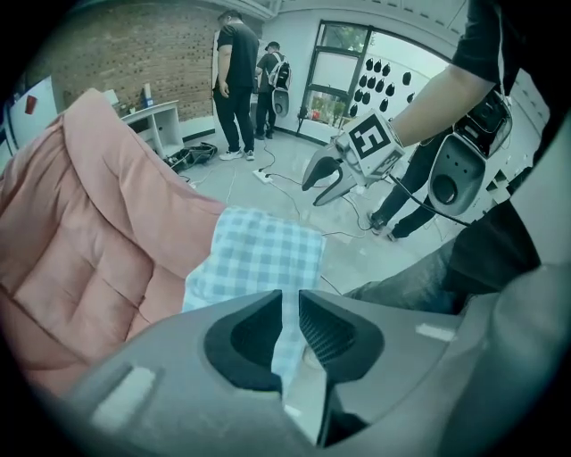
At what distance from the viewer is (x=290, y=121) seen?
2.423 meters

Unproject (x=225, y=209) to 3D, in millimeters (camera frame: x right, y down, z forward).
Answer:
(-95, -23, 192)

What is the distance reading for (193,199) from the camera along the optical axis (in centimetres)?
20.3

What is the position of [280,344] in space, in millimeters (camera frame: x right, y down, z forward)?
(-8, 125, 112)

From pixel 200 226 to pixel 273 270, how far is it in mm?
124

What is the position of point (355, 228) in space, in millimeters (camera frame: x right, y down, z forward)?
(576, 32, 1081)

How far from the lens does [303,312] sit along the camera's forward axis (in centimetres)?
9.9

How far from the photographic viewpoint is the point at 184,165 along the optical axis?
3.941 ft

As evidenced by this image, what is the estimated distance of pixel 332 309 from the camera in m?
0.072

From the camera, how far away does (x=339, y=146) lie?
0.208m

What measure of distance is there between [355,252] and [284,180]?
944 mm

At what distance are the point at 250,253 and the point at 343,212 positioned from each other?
1.164 meters

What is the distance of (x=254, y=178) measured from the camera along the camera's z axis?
1.284 metres

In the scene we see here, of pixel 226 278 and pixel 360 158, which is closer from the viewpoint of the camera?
pixel 226 278

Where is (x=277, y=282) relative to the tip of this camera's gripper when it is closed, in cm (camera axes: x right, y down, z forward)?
(-1.9, 1.2, 3.3)

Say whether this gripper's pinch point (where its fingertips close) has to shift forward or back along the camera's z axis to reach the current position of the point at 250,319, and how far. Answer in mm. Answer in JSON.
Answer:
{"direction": "back", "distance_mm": 45}

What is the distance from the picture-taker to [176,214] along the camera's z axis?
18.1 cm

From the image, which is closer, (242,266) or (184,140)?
(242,266)

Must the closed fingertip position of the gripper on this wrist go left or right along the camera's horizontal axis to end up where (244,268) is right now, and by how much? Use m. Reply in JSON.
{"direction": "left", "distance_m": 0.058}

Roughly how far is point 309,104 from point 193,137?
7.638ft

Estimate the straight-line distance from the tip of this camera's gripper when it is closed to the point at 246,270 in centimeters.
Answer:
6.3

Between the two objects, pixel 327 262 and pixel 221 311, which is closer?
pixel 221 311

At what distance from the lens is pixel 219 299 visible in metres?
0.121

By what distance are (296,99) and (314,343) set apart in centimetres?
326.4

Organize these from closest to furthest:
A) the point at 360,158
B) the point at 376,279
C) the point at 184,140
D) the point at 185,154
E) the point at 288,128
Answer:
the point at 360,158
the point at 376,279
the point at 185,154
the point at 184,140
the point at 288,128

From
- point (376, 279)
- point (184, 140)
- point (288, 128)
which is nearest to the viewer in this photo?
point (376, 279)

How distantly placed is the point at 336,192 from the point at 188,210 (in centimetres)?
26.2
